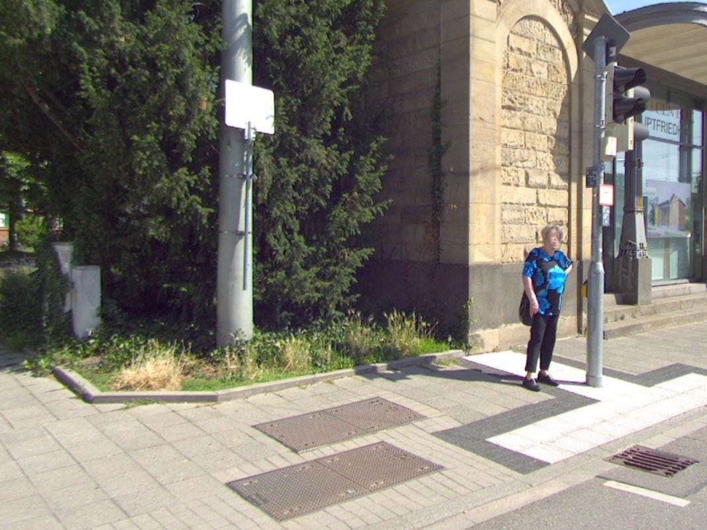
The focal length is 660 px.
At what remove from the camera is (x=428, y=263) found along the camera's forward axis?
7321 millimetres

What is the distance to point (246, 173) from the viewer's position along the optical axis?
742 centimetres

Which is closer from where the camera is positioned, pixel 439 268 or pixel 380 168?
pixel 439 268

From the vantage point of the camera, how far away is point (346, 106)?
8504mm

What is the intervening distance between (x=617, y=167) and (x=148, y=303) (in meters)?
7.16

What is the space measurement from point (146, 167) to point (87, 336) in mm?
1703

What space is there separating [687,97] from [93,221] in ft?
36.1

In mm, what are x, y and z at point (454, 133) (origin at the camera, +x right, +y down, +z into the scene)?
(1152, -1435, 7380)

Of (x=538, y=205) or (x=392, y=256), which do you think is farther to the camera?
(x=538, y=205)

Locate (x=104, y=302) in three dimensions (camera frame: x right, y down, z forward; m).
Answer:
(-2.71, 0.39, 7.33)

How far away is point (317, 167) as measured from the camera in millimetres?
7239

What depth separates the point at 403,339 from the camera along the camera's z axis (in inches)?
294

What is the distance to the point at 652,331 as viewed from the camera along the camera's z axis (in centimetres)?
919

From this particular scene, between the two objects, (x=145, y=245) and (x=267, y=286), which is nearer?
(x=145, y=245)

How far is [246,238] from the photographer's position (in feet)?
25.6

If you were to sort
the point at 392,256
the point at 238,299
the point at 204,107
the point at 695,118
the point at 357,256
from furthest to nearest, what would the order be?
the point at 695,118, the point at 357,256, the point at 392,256, the point at 238,299, the point at 204,107

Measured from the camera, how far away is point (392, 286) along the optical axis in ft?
25.9

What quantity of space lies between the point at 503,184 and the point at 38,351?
541 cm

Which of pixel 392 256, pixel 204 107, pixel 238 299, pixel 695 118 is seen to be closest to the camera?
pixel 204 107

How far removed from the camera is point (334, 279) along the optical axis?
8.77m

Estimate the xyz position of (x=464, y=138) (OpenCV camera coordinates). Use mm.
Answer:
(1277, -1407, 7467)

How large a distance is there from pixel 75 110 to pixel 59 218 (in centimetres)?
152

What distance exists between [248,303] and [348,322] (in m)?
1.12
